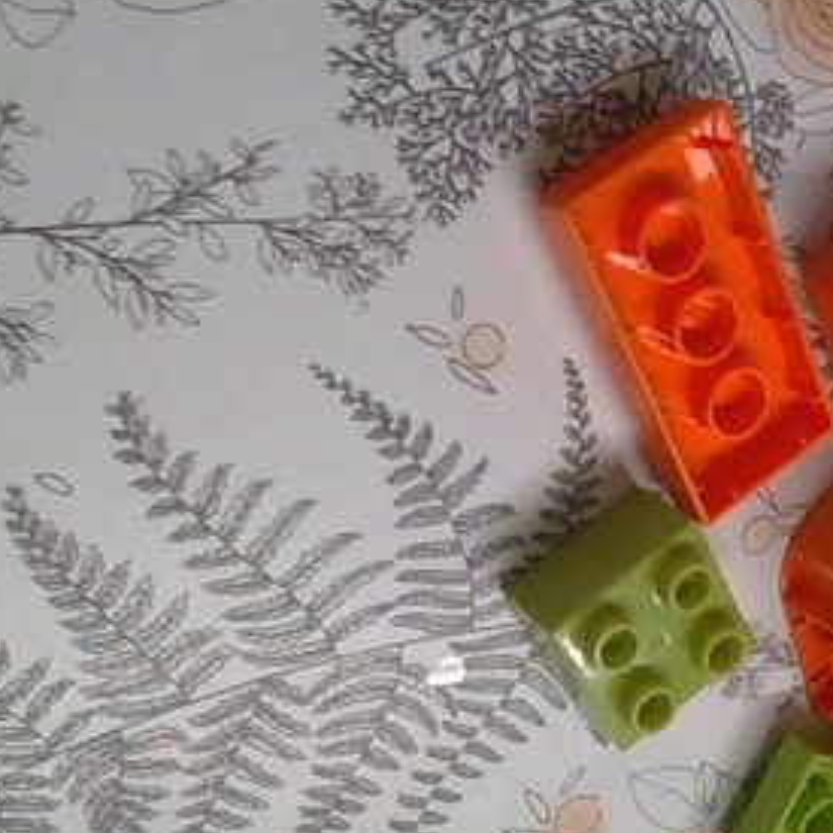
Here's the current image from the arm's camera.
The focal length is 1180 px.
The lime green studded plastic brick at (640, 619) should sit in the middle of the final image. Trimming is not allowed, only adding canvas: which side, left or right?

right

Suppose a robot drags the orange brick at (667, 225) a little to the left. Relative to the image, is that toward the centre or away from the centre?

toward the centre

